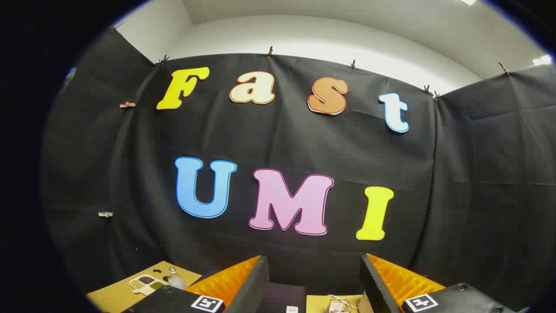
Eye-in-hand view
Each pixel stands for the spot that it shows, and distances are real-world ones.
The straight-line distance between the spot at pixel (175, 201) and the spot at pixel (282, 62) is 99.7 cm.
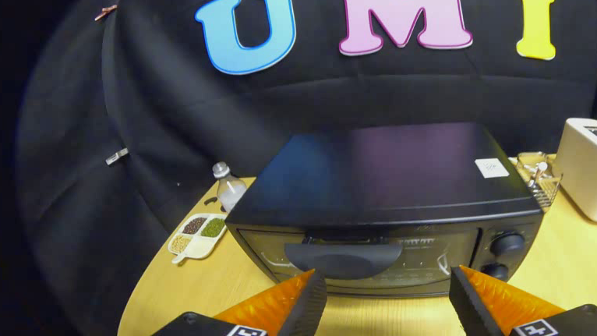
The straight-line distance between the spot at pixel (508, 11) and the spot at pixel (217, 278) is 99.0 cm.
